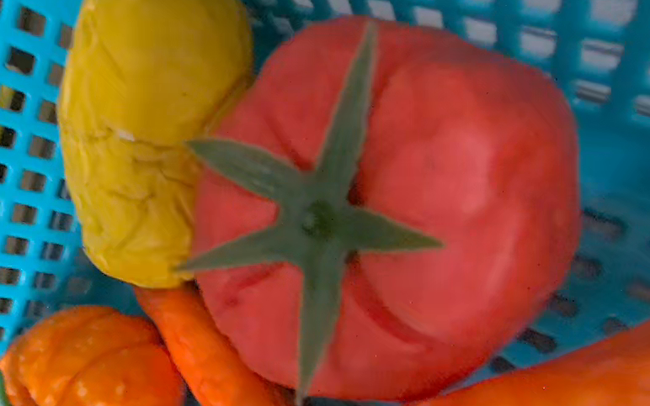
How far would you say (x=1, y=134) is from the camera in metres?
0.156

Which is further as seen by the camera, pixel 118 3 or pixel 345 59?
pixel 118 3

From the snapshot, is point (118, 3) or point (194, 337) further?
point (194, 337)

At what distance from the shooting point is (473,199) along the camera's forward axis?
0.100 metres

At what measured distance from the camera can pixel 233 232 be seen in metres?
0.118

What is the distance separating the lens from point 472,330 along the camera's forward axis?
103 millimetres

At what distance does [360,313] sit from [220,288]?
30 mm

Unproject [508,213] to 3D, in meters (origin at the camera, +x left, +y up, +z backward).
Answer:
(-0.026, -0.002, -0.101)

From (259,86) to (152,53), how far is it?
0.093ft

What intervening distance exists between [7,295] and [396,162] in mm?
135

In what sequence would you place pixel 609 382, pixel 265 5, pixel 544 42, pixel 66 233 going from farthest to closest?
pixel 66 233 → pixel 265 5 → pixel 544 42 → pixel 609 382

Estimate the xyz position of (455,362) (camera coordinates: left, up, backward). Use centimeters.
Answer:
(-2.1, -2.7, -11.0)

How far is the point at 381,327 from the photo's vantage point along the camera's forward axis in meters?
0.106

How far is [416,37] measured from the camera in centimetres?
11.3

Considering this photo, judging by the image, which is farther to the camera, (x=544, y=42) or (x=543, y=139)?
(x=544, y=42)

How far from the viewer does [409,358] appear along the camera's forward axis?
4.21 inches

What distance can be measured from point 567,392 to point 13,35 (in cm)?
14.9

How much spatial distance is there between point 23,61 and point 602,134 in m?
0.144

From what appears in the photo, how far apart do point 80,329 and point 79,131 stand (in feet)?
0.186

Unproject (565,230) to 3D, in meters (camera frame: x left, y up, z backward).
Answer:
(-0.037, -0.006, -0.113)

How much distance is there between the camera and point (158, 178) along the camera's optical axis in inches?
5.43

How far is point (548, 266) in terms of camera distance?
10.9 cm

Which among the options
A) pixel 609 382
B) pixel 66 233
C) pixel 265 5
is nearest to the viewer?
pixel 609 382
